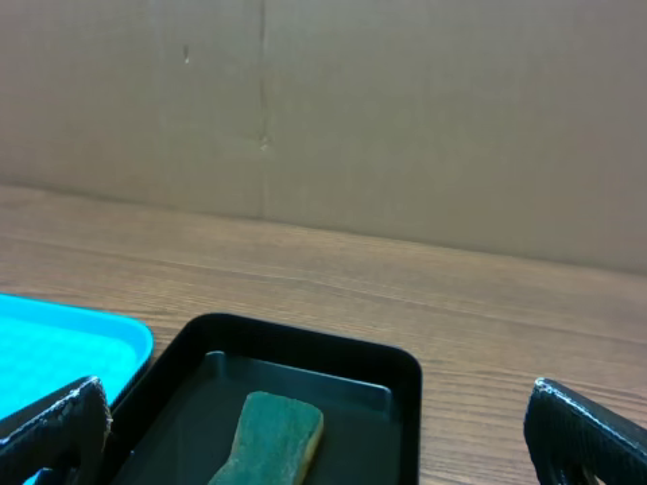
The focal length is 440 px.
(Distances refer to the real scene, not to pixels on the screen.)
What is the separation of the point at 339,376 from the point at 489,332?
0.599 feet

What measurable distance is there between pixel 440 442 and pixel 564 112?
42.5 centimetres

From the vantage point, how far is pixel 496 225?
613mm

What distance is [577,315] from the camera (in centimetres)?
49.3

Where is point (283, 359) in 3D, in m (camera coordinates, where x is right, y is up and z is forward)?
(-0.033, -0.098, 0.366)

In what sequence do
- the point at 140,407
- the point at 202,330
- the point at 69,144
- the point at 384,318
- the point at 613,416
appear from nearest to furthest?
the point at 613,416, the point at 140,407, the point at 202,330, the point at 384,318, the point at 69,144

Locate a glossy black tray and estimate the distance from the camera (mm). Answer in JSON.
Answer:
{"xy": [291, 337], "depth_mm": 358}

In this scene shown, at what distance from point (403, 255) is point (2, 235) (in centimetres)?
52.5

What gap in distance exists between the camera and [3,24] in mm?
592

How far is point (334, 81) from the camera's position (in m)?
0.56

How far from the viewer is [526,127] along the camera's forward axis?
547 mm

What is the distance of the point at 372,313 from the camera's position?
462 millimetres

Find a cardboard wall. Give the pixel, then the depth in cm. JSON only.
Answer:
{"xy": [291, 108], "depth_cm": 58.0}

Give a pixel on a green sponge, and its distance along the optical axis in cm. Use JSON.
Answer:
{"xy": [271, 438], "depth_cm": 27.1}

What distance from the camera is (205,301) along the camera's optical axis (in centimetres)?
45.6

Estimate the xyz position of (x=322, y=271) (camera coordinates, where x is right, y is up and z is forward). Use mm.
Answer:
(-1, -35, 536)

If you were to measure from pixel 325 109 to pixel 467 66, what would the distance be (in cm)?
18.0

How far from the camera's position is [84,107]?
626mm

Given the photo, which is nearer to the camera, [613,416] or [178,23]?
[613,416]

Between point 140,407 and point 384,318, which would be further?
point 384,318
